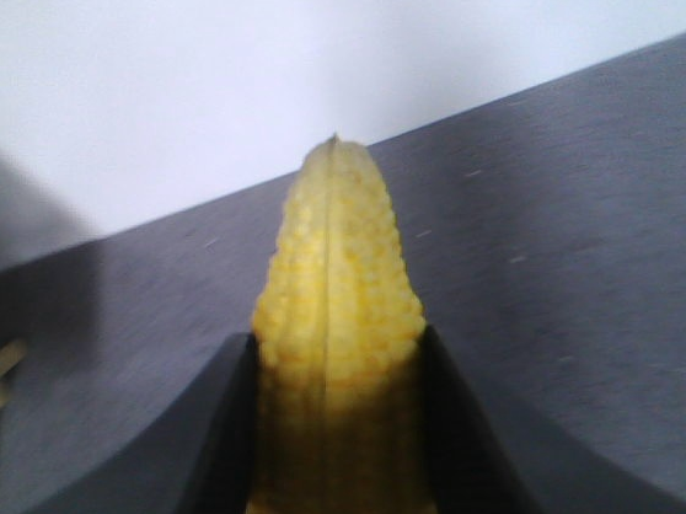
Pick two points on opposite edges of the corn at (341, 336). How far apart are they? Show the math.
Real span ≈ 3.0 cm
Edge pixels: (256, 336), (418, 336)
Apparent span = 418 − 256 = 162 px
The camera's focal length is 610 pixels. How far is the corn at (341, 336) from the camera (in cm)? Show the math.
Depth = focal length × real span ÷ apparent span = 610 × 3.0 ÷ 162 = 11.3 cm
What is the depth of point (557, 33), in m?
0.488
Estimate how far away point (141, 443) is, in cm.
7.8
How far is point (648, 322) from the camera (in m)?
0.415
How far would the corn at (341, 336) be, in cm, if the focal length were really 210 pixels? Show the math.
Depth = focal length × real span ÷ apparent span = 210 × 3.0 ÷ 162 = 3.9 cm
